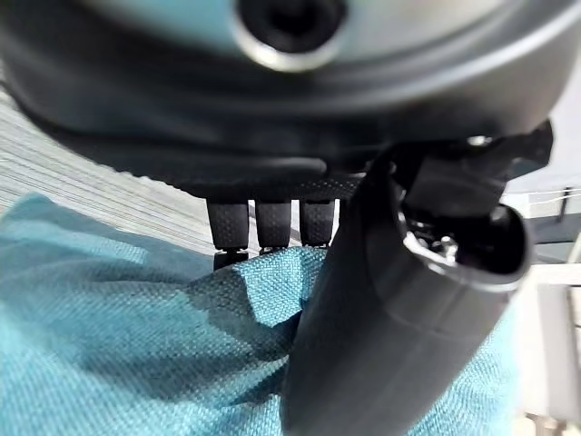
The point at (216, 334) appears at a camera distance of 0.087 m.
In camera coordinates, the point at (392, 360) has a depth of 0.065 m.
Checking the point at (313, 225) against the point at (28, 85), the farther from the camera turns out to be the point at (313, 225).
From the look of it, the point at (435, 364) is 0.064 m from the camera.
